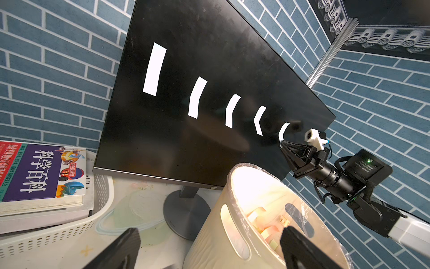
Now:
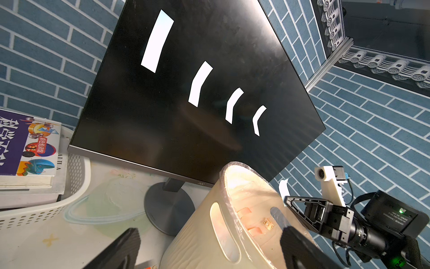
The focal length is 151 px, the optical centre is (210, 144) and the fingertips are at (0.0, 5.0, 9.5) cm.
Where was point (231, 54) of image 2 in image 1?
[222, 65]
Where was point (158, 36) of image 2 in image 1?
[155, 64]
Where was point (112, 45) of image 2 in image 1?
[118, 78]
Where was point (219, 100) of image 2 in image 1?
[218, 108]
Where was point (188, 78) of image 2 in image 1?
[186, 94]
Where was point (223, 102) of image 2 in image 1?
[222, 109]
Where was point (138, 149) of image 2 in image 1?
[153, 162]
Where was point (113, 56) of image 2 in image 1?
[120, 88]
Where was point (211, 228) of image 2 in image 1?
[222, 229]
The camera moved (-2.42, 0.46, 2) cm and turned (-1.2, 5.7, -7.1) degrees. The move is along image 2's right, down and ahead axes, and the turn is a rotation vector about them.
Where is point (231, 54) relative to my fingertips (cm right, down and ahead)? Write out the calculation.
Match in image 1: (222, 65)
Lens distortion: small
Without the rotation = (222, 65) rotated by (1.2, -5.7, 7.1) degrees = (217, 63)
Parallax in x = 217 − 231 = -14 px
Pixels from centre = 217 − 210 = 7 px
Depth = (focal length × move right − pixels from centre × move ahead) / parallax = (151 × (-2.42) − 7 × 2) / (-14) = (-365.42 − 14) / (-14) = -379.42 / (-14) = 27.1 cm
Right of the camera ≈ 3.8 cm
Down from the camera ≈ -15.1 cm
From the fingertips = (right, down, depth) − fingertips = (3.8, -15.1, 27.1) − (0.0, 5.0, 9.5) = (3.8, -20.1, 17.6) cm
Between the fingers? no
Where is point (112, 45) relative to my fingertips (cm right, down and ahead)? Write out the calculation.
Match in image 1: (118, 78)
Lens distortion: small, but non-square pixels can throw off triangulation
Estimated depth ≈ 20.3 cm
Right of the camera ≈ -13.2 cm
Down from the camera ≈ -12.5 cm
From the fingertips = (right, down, depth) − fingertips = (-13.2, -12.5, 20.3) − (0.0, 5.0, 9.5) = (-13.2, -17.5, 10.8) cm
Between the fingers? no
